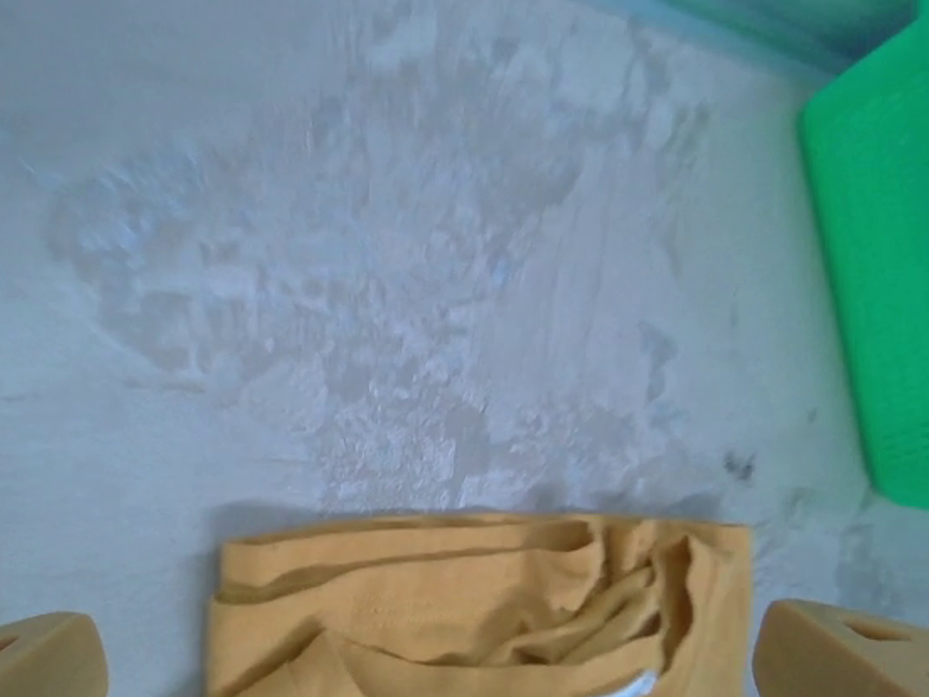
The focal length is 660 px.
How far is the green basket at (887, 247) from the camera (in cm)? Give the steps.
Real size ≈ 30.4 cm
Opposite edges: (881, 44), (881, 493)
Size in the image = 493 - 44 = 449 px
Depth = focal length · real size / size in the image = 660 · 30.4 / 449 = 44.7 cm
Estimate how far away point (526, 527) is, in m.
0.274
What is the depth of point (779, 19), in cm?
51.9
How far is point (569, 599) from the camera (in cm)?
25.9
